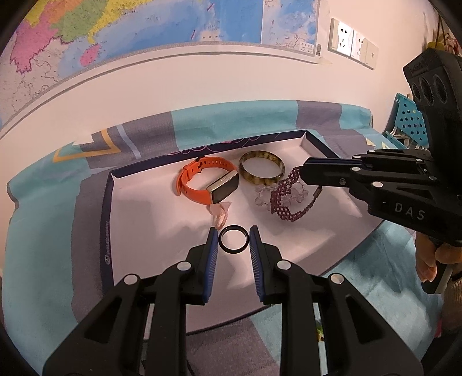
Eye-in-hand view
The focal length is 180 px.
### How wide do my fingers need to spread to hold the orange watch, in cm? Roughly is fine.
7cm.

